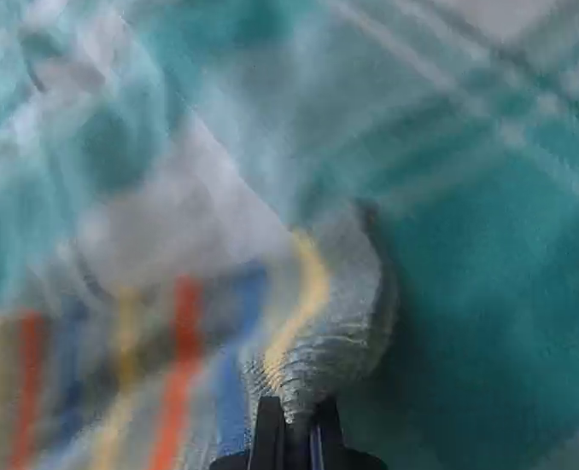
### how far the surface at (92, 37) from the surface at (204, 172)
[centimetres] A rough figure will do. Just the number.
16

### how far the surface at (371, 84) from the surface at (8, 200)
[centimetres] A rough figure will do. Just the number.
18

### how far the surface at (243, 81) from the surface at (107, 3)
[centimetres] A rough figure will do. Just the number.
16

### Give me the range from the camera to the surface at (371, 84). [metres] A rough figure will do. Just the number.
0.16

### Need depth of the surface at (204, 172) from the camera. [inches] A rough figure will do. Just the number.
7

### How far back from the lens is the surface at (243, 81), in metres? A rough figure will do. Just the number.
0.19

